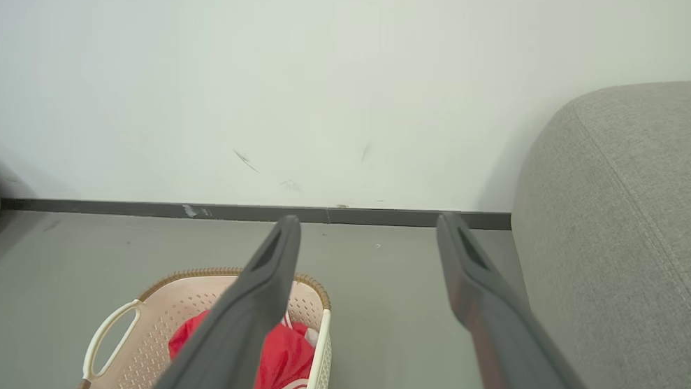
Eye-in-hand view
Which is the closer of the two, the point at (644, 189) or the basket at pixel (133, 341)?
Answer:
The point at (644, 189)
Which one is farther, camera-wise: the point at (652, 25) or the point at (16, 261)?
Answer:
The point at (16, 261)
How much more remote from the camera is the point at (175, 128) than the point at (608, 178), in centimetres?
Answer:
37.5 cm
